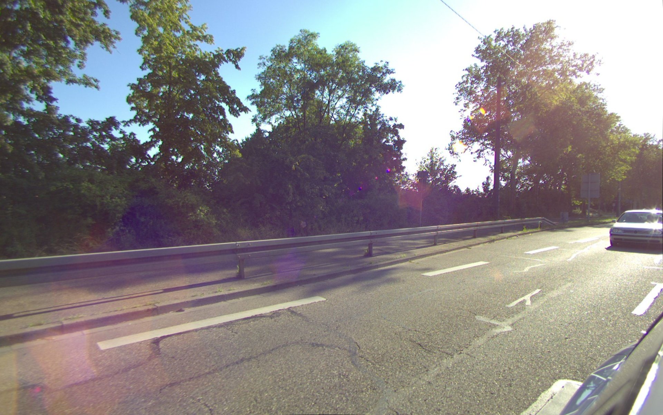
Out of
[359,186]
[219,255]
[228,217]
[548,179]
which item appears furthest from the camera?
[548,179]

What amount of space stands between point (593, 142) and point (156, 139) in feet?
145

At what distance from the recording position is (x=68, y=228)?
757cm

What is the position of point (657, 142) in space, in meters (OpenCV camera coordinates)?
(68.94, -12.20, 71.40)

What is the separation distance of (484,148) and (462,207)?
11.8 meters

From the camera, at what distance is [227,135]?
17674mm

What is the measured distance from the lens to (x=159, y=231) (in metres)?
8.74

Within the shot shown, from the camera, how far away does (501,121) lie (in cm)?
2816

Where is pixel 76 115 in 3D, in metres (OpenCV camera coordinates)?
(-6.87, -2.32, 9.38)

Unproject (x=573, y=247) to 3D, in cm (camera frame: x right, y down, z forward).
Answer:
(892, 151, 1241)

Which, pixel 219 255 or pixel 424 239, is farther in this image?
pixel 424 239

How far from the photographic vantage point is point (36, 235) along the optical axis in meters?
7.30

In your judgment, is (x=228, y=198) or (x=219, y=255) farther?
(x=228, y=198)

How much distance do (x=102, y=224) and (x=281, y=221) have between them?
5.63 meters

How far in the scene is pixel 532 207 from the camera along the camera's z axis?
35792 mm

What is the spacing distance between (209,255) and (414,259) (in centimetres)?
563

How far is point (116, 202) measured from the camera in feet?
27.0

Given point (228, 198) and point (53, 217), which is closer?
point (53, 217)

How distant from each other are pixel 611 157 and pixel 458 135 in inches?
981

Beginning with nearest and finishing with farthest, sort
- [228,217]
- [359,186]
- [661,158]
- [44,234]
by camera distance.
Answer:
[44,234]
[228,217]
[359,186]
[661,158]

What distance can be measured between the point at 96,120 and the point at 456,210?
1981cm

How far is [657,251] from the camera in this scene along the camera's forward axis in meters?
11.4

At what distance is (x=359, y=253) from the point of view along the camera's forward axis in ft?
30.4
